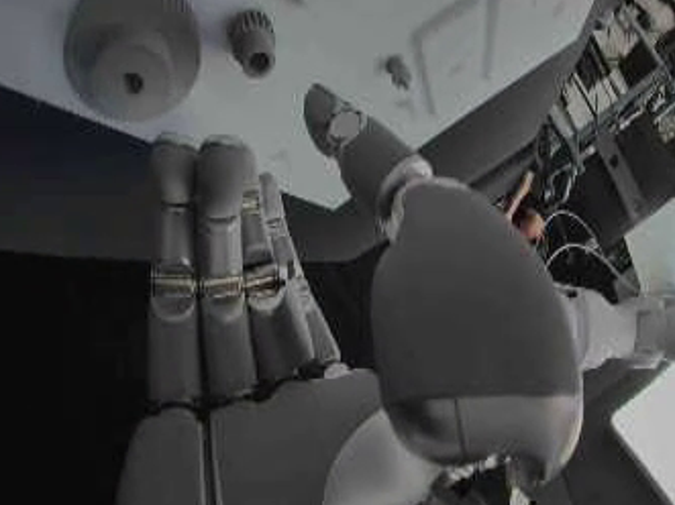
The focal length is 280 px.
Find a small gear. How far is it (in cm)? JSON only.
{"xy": [251, 37], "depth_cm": 10.4}
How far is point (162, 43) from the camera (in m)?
0.08
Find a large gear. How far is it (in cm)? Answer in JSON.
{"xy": [129, 41], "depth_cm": 7.2}
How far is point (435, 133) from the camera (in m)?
0.32
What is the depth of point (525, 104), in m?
0.39
